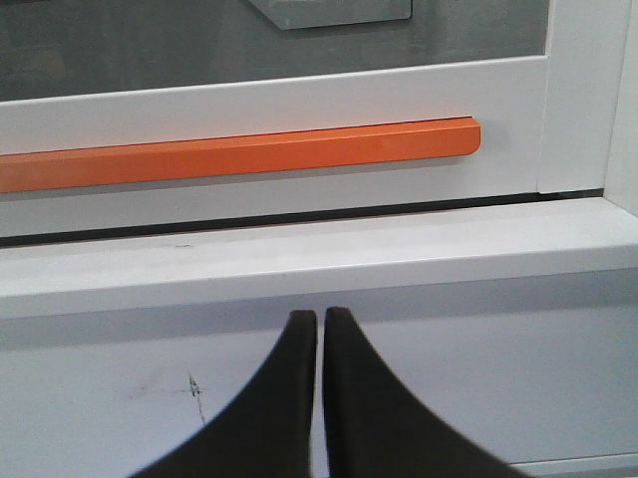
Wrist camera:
Looking through the camera, pixel (578,312) is about 37.5 cm away.
The camera sees pixel (300,399) at a depth of 7.8 cm.
From the look of it, pixel (559,397) is 40.7 cm from the camera.
Measured in 3D, the distance from pixel (559,397) to pixel (386,306) is 17.0 cm.
